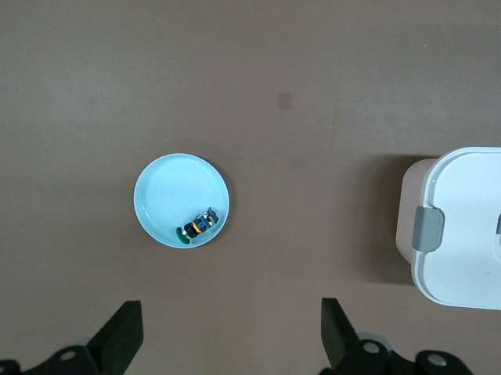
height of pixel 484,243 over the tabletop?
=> about 15.5 cm
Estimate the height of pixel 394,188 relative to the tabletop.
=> about 0.0 cm
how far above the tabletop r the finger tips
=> about 43.6 cm
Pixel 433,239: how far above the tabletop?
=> about 15.4 cm
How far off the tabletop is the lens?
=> about 58.8 cm
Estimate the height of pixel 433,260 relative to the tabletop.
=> about 15.4 cm
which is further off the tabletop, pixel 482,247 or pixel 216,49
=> pixel 482,247
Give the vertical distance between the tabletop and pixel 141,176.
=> about 1.7 cm
